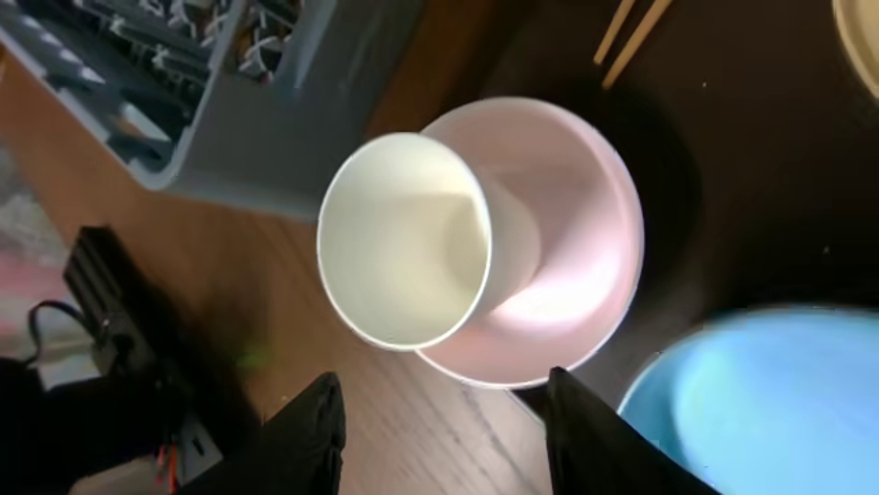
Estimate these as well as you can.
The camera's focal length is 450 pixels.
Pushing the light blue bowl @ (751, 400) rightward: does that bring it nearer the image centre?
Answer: no
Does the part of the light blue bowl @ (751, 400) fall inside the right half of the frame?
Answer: yes
